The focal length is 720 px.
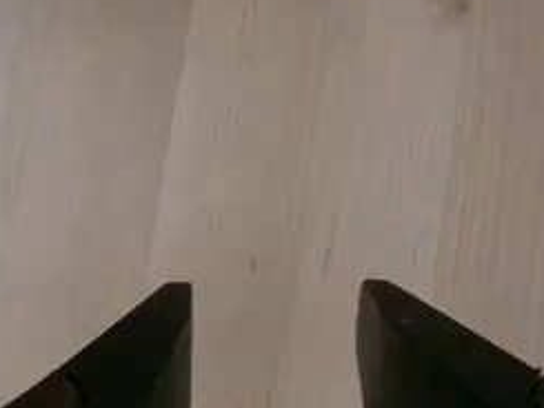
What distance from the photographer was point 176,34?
0.239 metres

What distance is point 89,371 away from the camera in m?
0.074

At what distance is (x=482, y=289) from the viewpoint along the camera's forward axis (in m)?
0.242

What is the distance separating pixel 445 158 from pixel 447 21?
48 mm

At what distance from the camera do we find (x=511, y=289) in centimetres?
24.3

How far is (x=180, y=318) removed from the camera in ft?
0.294

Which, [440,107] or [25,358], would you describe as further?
[440,107]

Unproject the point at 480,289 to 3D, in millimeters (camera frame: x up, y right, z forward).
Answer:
(-28, 68, 242)

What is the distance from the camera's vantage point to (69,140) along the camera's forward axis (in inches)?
9.13

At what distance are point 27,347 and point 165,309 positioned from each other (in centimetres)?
14.8

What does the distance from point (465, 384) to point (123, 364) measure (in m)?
0.035

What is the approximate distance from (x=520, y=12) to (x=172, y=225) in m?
0.140

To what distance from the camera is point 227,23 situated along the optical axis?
24.2 cm

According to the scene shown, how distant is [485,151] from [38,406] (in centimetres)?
20.6

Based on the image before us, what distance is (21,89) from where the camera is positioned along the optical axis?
9.12 inches

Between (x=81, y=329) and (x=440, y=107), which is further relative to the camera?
(x=440, y=107)

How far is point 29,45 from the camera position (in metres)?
0.233

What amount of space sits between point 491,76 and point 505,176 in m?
0.034

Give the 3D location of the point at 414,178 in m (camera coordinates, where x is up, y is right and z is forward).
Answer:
(0.009, 0.047, 0.243)

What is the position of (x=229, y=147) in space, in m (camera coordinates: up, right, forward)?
(0.019, -0.014, 0.237)
